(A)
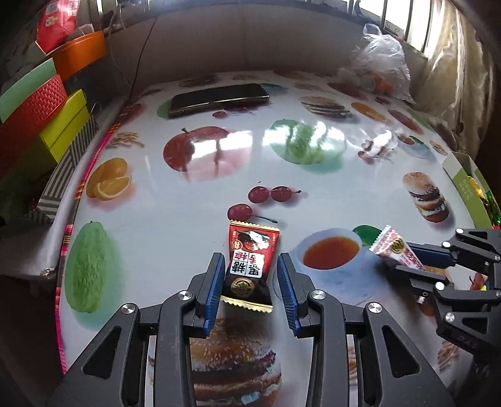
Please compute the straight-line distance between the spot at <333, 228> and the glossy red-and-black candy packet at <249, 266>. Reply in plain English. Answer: I get 8.2 centimetres.
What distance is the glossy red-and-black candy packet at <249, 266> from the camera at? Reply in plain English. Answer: It's roughly 11.4 centimetres from the lens.
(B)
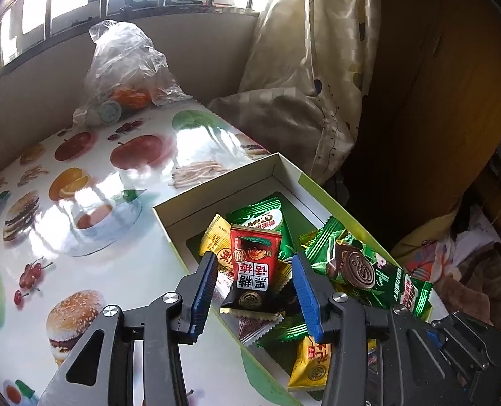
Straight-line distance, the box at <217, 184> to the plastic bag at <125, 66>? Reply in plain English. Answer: 27.8 centimetres or so.
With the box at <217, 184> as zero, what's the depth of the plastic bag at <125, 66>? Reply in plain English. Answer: 4.8 centimetres more distance.
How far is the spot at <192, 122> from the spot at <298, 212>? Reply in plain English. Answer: About 22.7 centimetres apart.
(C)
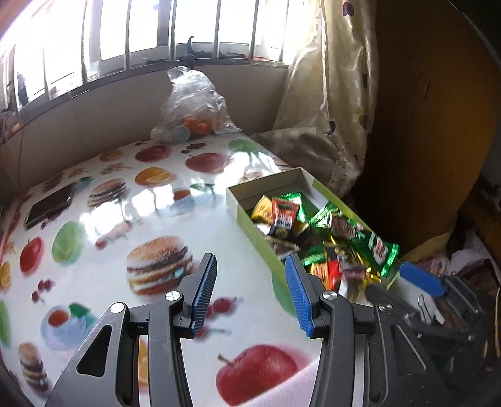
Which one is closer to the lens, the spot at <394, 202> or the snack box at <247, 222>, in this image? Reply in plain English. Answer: The snack box at <247, 222>, it seems.
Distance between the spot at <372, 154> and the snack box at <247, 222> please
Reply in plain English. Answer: I get 73.6 centimetres.
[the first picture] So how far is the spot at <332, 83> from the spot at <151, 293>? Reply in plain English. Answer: I'd say 51.7 centimetres.
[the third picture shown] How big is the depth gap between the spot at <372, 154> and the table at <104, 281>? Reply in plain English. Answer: By about 50.1 centimetres.
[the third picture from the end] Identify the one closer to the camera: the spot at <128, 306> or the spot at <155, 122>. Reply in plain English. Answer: The spot at <128, 306> is closer to the camera.
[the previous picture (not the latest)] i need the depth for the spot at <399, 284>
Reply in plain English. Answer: 13.2 centimetres.
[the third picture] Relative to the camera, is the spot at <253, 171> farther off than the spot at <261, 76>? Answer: no
